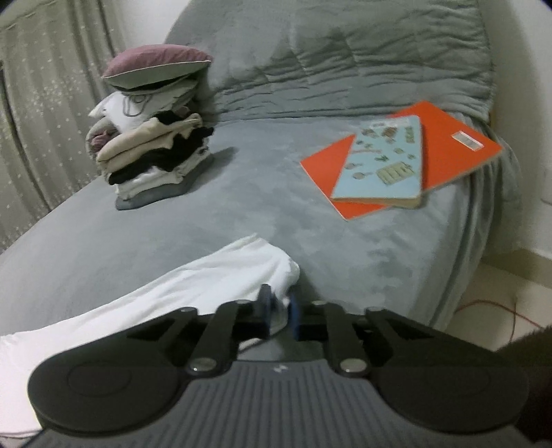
What's the z-distance of point (352, 244) from the camera? No need to be exact.
0.19 meters

What's the z-distance of point (95, 190) from the camera? No need to be exact.
0.89 meters

What's the z-distance of point (295, 159) from the camera? No need to be exact.
0.37 meters

What's the z-distance of point (102, 86) from the camera? No need to be exact.
1.74 meters

What's the z-distance of point (91, 53) from the camera? No need to be exact.
1.53 meters

